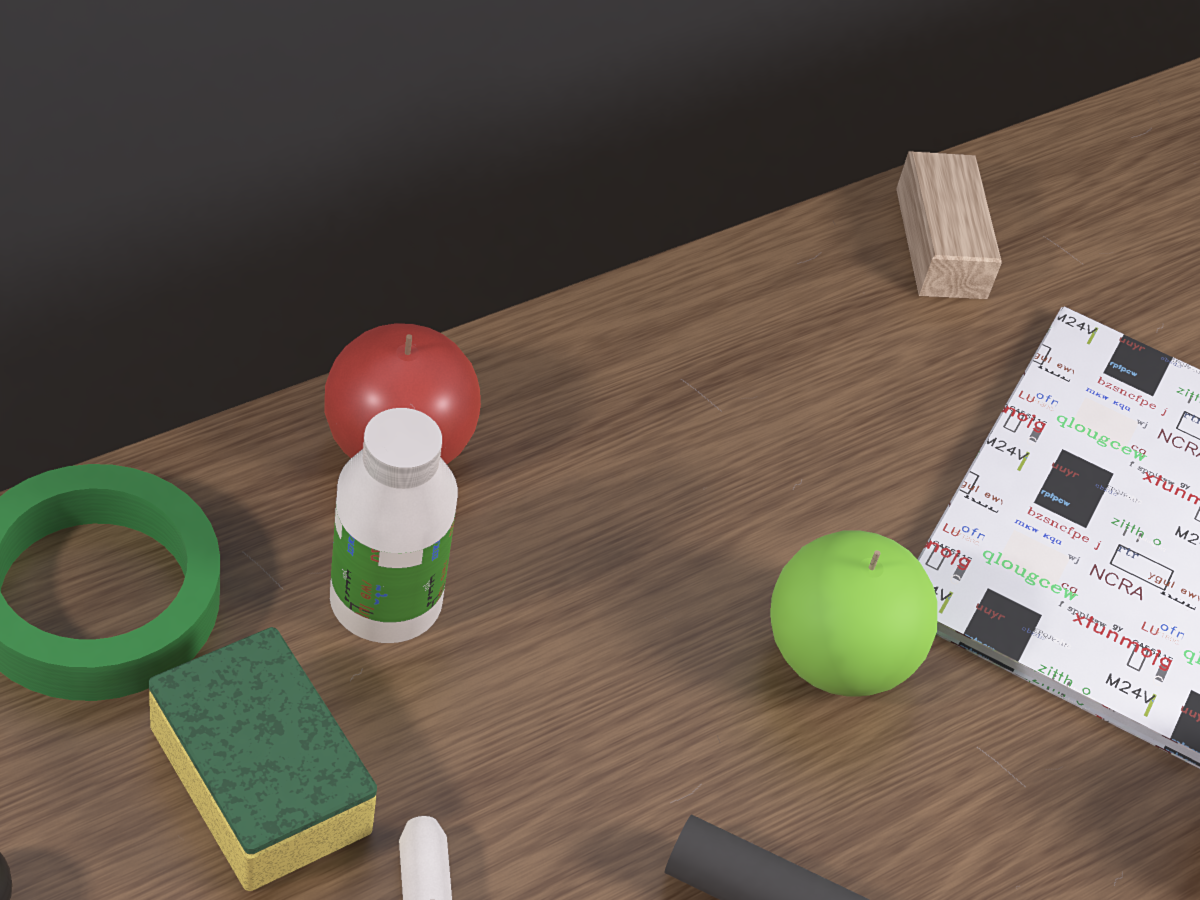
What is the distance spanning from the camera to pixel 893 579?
2.922 ft

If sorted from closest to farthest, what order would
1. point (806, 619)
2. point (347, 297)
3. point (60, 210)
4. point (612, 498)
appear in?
point (806, 619) → point (612, 498) → point (60, 210) → point (347, 297)

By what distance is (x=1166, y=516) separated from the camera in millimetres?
1005

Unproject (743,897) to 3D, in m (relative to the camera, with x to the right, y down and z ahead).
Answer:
(0.055, 0.171, 0.840)

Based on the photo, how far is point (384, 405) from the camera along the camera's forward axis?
3.032ft

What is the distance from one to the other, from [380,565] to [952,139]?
952 mm

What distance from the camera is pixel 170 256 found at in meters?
1.307

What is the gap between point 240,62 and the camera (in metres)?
1.223

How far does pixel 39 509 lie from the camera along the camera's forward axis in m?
0.908

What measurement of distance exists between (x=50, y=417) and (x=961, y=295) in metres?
0.584

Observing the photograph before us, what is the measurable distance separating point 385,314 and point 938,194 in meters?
0.486

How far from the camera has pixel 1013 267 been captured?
43.70 inches

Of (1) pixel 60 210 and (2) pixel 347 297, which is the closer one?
(1) pixel 60 210

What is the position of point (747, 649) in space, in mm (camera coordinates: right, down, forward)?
(63, 85, 936)

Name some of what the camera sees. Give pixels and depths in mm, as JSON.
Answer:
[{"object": "block", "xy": [948, 225], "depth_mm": 1080}]

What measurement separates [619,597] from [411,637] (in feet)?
0.305

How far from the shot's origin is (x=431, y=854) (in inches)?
32.79
